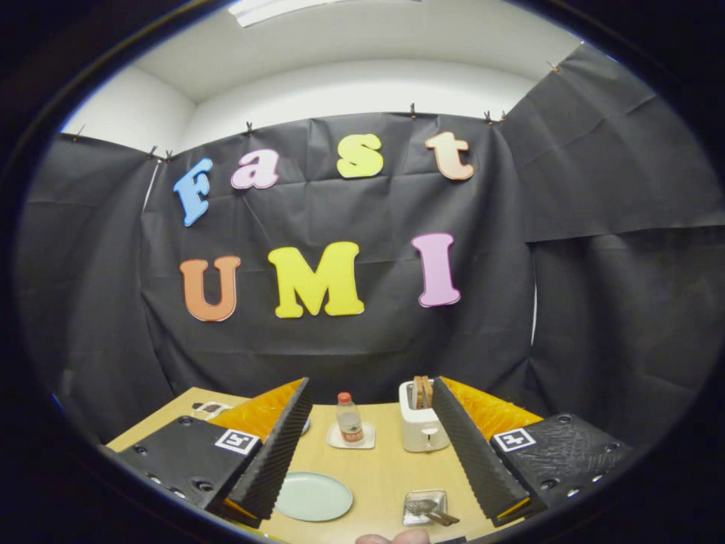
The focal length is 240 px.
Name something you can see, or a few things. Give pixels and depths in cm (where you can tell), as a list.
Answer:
- pale green plate (314, 496)
- small wire cutlery holder (424, 507)
- small bottle (350, 418): 48.0 cm
- white toaster (421, 427): 41.6 cm
- wooden table (378, 472)

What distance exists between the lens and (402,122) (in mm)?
954

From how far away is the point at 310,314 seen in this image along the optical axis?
90.0cm

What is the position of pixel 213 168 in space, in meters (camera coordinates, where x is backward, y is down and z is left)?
(-0.956, -0.610, 0.769)

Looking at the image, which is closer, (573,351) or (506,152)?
(573,351)

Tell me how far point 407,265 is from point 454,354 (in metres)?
0.443

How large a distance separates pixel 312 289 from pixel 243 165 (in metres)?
0.763

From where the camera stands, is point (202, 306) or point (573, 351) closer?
point (573, 351)

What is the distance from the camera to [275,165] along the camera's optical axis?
94.8 cm

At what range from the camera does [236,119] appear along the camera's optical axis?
1.002m

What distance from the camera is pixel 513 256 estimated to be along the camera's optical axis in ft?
2.708

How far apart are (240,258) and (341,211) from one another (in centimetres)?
47.0

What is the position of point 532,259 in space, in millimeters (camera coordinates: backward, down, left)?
(-809, -63, -682)

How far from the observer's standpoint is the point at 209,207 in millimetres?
938

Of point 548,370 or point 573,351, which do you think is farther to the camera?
point 548,370

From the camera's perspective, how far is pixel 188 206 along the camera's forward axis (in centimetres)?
93.6

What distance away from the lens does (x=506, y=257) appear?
83.2cm

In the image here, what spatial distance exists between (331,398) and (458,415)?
93.3 cm
